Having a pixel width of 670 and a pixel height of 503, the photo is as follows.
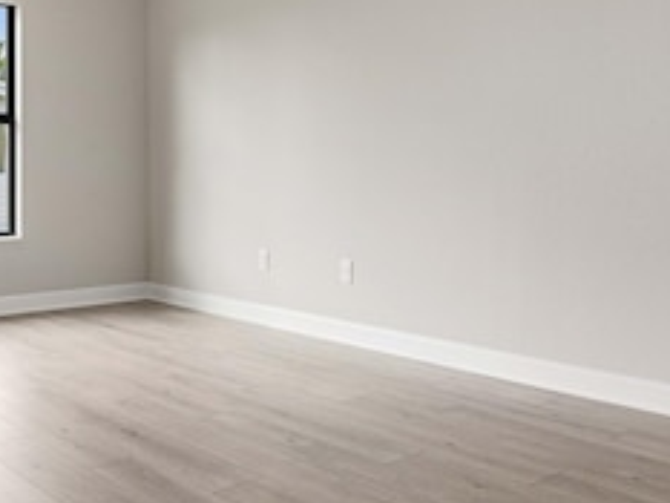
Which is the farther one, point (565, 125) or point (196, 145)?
point (196, 145)

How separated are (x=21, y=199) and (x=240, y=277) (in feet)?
5.09

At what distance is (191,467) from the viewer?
2.85m

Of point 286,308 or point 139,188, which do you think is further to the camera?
point 139,188

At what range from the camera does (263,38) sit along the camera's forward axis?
512 centimetres

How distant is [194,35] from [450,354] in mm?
2821

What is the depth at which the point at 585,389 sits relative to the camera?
3.76m

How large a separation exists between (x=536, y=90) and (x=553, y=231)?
0.63 meters

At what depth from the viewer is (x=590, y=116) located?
365cm

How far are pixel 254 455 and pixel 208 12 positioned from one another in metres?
3.44

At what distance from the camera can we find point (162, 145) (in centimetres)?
597

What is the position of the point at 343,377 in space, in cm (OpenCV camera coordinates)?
(2, 56, 402)

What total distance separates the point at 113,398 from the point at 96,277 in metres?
2.47

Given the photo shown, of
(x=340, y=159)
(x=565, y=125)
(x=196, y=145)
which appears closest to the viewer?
(x=565, y=125)

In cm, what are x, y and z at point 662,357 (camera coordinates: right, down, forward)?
(126, 40, 353)

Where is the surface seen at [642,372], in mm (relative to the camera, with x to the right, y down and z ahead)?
(1207, 460, 3593)

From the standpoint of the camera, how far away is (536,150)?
3.84 meters

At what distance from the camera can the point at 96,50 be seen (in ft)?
18.9

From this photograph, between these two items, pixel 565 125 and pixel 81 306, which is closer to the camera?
pixel 565 125

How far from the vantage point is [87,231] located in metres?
5.83

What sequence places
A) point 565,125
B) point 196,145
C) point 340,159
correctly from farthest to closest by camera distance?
1. point 196,145
2. point 340,159
3. point 565,125

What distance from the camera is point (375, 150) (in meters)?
4.54

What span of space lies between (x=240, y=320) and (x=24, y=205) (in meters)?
1.64
